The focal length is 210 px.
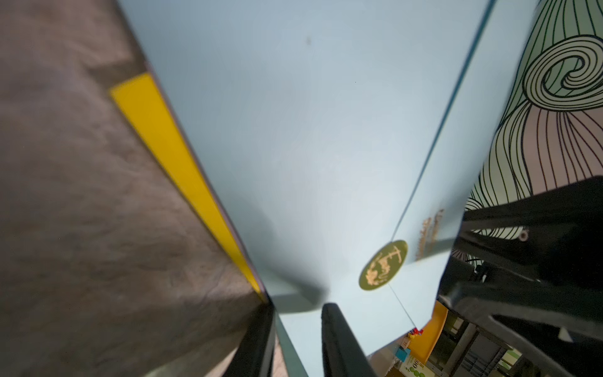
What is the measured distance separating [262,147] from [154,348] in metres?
0.07

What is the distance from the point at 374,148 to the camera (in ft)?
0.22

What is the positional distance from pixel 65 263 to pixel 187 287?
30mm

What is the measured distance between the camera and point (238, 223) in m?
0.07

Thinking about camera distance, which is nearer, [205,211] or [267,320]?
[205,211]

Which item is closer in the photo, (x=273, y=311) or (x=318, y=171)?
(x=318, y=171)

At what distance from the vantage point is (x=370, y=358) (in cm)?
34.2

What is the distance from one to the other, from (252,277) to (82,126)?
6.7 centimetres

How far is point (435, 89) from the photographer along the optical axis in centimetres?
6.6

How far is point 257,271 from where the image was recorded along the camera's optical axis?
0.08 meters

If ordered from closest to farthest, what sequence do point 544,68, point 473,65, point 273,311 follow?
point 473,65 < point 273,311 < point 544,68

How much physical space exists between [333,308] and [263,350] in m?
0.03

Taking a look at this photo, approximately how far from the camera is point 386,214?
0.290ft

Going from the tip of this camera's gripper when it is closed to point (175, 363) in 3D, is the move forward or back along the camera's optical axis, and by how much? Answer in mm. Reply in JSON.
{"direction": "back", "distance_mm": 23}

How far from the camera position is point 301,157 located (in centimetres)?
6.1

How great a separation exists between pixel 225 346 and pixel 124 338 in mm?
42

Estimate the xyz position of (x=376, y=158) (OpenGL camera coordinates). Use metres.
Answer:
(0.026, 0.011, -0.070)

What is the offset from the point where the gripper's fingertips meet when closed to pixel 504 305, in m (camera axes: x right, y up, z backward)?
(0.098, 0.000, -0.005)

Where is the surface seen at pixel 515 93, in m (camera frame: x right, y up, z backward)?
(0.447, 0.189, -0.431)

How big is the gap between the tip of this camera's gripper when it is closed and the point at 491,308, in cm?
9.7

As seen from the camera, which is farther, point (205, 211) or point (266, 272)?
point (266, 272)

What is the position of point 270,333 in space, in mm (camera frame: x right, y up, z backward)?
(-10, -50, -81)

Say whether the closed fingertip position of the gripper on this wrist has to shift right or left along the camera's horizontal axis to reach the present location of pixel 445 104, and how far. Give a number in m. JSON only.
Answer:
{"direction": "right", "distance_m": 0.050}

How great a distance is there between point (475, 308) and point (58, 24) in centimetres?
17.1

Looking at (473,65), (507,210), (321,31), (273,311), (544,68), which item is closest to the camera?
(321,31)

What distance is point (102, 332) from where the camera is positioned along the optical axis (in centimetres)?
5.4

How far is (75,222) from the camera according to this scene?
4.3cm
